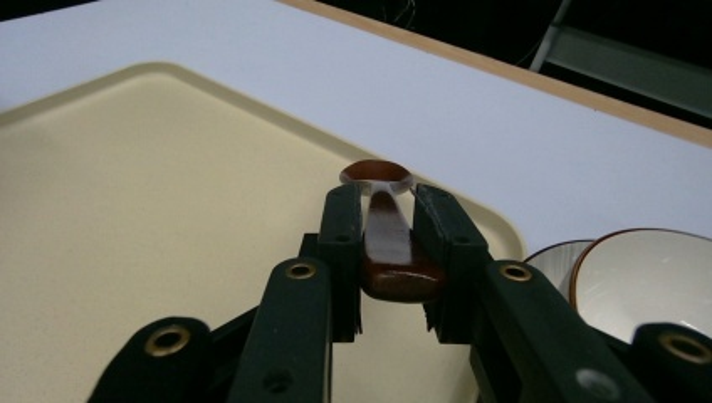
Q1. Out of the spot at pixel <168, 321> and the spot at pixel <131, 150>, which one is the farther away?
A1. The spot at pixel <131, 150>.

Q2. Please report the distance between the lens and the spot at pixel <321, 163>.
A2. 14.4 in.

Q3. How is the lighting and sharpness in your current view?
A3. The light is somewhat dim and the image is slightly soft, but the main objects are still easy to make out.

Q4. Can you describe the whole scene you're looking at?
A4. My dark gripper fingers are around a glossy brown spoon, with its handle end towards me, above a cream tray. The tray sits on a pale table with a light brown edge. On the right are white, dark-rimmed dishes, and the area beyond the table is dark.

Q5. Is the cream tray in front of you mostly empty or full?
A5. mostly empty

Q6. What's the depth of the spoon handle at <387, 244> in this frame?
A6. 3.6 in.

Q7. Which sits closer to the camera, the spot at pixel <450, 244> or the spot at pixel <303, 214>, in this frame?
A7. The spot at pixel <450, 244>.

